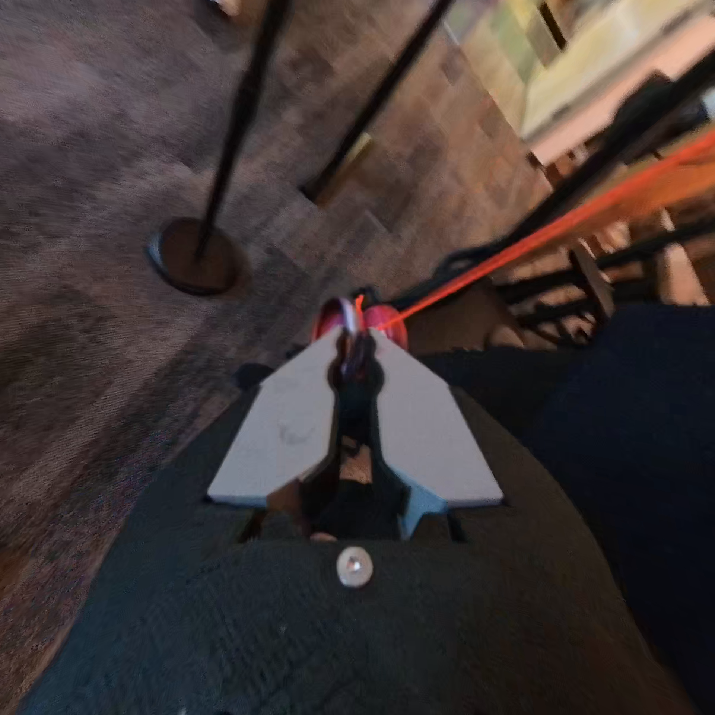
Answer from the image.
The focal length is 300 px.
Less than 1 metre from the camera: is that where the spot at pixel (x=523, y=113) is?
no
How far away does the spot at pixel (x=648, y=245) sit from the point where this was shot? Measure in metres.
~1.062 metres
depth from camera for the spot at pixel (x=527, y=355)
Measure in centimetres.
~34.1 centimetres
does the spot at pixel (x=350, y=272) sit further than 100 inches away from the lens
no
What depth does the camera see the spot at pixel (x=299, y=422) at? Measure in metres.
~0.082 metres
